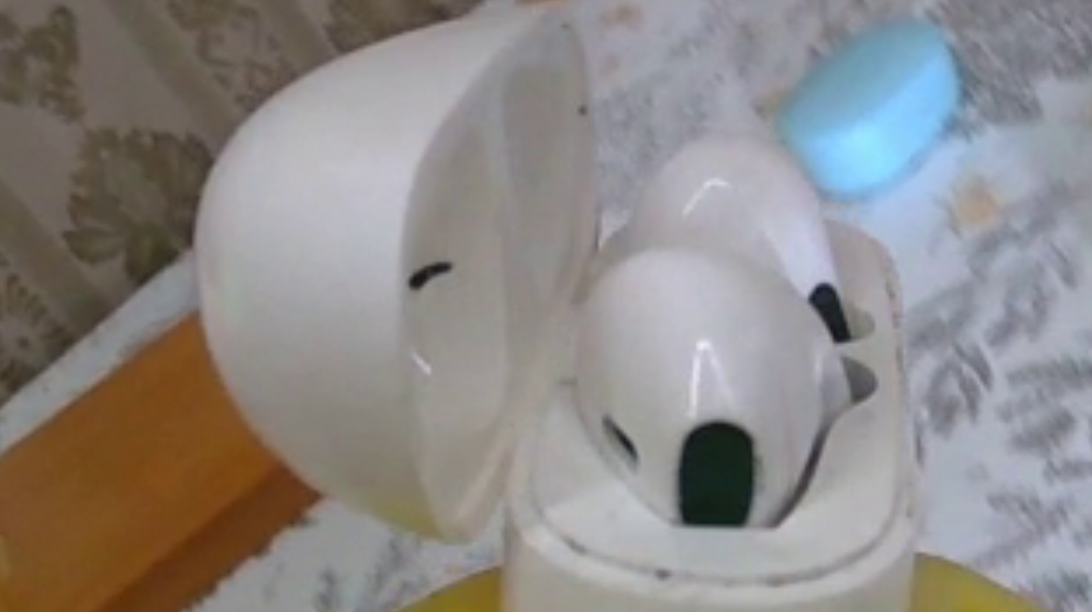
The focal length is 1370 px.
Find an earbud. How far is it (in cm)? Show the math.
Pixel: (708, 379)
Edge pixels: (575, 388), (845, 388)
Apparent size = 845 - 575 = 270 px
True size ~ 1.4 cm
Distance from the camera = focal length * true size / apparent size = 1370 * 1.4 / 270 = 7.1 cm
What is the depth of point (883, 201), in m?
0.381
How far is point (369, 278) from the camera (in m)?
0.060
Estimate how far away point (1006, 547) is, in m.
0.271
